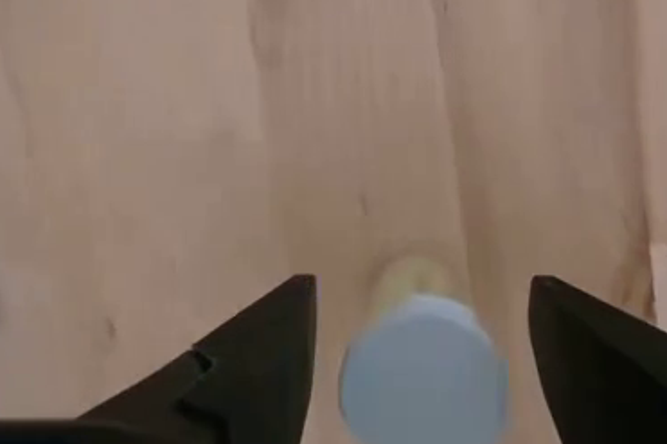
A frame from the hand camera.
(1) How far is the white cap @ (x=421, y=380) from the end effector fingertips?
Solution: 2 centimeters
